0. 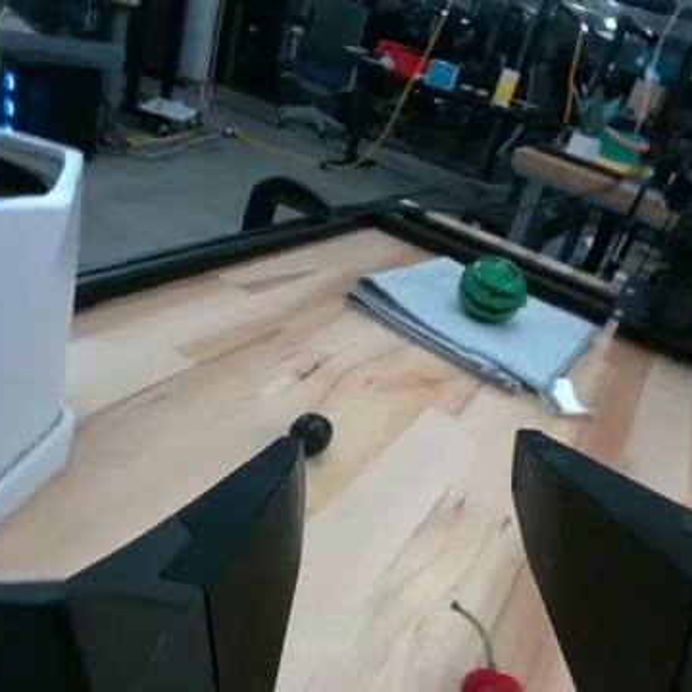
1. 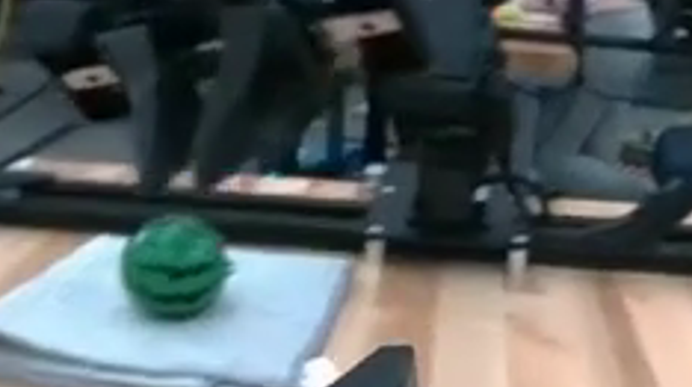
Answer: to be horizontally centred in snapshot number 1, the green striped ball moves right.
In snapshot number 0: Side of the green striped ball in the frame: right.
